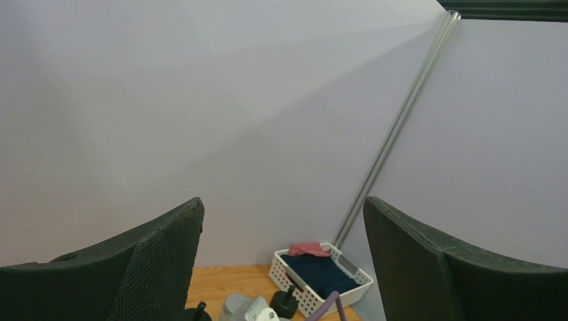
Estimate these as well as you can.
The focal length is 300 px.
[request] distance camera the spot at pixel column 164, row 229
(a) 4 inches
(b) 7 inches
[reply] a
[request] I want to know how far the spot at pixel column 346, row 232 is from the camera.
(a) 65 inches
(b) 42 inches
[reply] b
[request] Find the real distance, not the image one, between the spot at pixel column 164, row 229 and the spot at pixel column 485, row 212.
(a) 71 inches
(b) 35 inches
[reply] b
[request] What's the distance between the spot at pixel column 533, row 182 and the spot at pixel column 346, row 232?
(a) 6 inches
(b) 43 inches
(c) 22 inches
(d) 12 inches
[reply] c
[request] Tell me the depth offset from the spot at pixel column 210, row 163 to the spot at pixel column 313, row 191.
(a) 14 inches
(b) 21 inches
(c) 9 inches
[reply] c
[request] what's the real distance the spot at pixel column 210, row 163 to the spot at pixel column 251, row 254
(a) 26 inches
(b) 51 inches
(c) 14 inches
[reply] c
